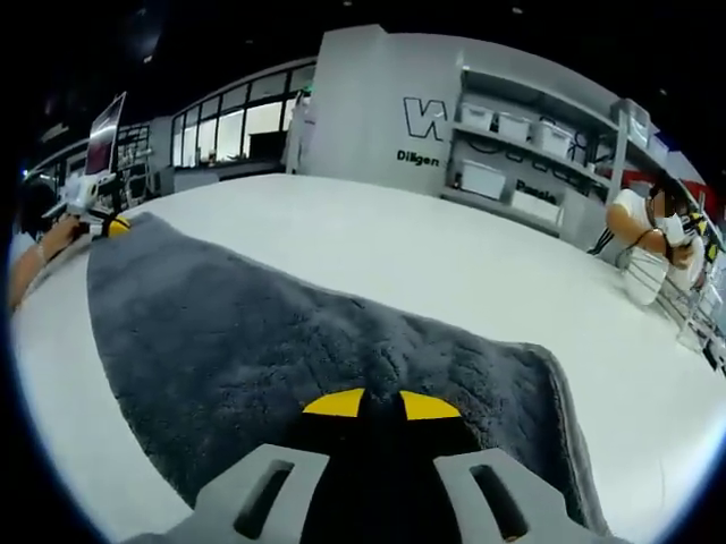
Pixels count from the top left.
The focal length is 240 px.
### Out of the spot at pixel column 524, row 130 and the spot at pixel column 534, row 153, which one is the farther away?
the spot at pixel column 534, row 153

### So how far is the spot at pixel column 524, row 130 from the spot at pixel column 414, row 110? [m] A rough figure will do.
approx 1.2 metres

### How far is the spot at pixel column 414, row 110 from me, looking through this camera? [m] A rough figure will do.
2.0 metres.

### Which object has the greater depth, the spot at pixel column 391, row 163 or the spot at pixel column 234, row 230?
The spot at pixel column 391, row 163 sits farther back.

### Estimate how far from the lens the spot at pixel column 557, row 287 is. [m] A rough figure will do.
0.3 metres, roughly.

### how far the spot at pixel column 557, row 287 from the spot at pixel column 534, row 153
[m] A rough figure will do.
Straight line: 2.3 metres.

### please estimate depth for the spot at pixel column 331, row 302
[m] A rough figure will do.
Approximately 0.2 metres.

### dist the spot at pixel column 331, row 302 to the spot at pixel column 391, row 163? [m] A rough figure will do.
Around 2.6 metres, point to point.

